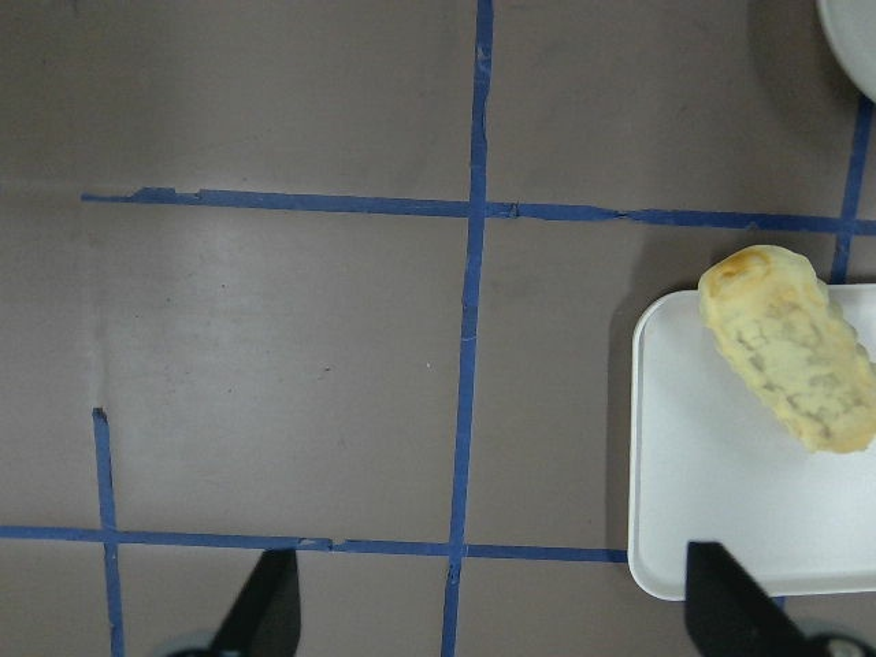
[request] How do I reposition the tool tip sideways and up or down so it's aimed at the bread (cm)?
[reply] right by 18.4 centimetres, up by 3.0 centimetres
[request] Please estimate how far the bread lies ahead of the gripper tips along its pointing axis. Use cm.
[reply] 21.0 centimetres
